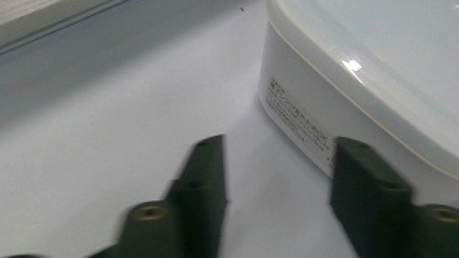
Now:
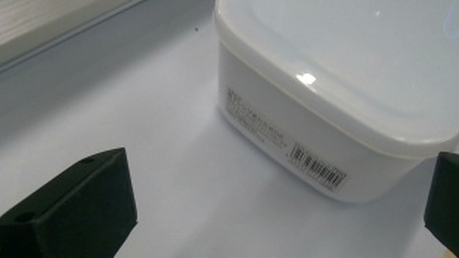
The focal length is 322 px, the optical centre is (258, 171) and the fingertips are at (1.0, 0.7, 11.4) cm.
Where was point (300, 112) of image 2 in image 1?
[352, 115]
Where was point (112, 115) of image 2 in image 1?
[145, 95]
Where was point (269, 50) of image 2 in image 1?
[326, 41]
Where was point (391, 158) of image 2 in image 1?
[450, 179]
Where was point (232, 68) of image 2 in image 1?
[279, 56]
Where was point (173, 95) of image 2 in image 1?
[210, 78]
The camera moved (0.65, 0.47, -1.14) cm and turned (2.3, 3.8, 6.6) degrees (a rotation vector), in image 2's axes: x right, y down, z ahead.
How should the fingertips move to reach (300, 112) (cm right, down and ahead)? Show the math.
Match in image 1: (352, 115)
Lens distortion: small
Without the rotation = (352, 115) rotated by (-2.3, -3.8, -6.6) degrees = (323, 120)
Shift in x = 323 - 300 = 23 px
Pixels from centre = 323 - 258 = 65 px
Depth = (focal length * move right - pixels from centre * move ahead) / shift = (322 * 0.65 - 65 * (-1.14)) / 23 = (209.3 - (-74.1)) / 23 = 283.4 / 23 = 12.3 cm
Right of the camera = (x - centre x) * depth / focal length = (300 - 258) * 12.3 / 322 = 1.6 cm
Down from the camera = (y - centre y) * depth / focal length = (112 - 171) * 12.3 / 322 = -2.3 cm
From the fingertips = (right, down, depth) - fingertips = (1.6, -2.3, 12.3) - (1.0, 0.7, 11.4) = (0.6, -3.0, 0.9) cm
Between the fingers? no
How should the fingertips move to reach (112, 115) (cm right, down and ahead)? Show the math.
Match in image 1: (145, 95)
Lens distortion: small
Without the rotation = (145, 95) rotated by (-2.3, -3.8, -6.6) degrees = (114, 122)
Shift in y = 122 - 115 = 7 px, too small to triangulate
Depth ≈ 17.1 cm
Right of the camera = (x - centre x) * depth / focal length = (112 - 258) * 17.1 / 322 = -7.8 cm
Down from the camera = (y - centre y) * depth / focal length = (115 - 171) * 17.1 / 322 = -3.0 cm
From the fingertips = (right, down, depth) - fingertips = (-7.8, -3.0, 17.1) - (1.0, 0.7, 11.4) = (-8.8, -3.7, 5.7) cm
Between the fingers? no
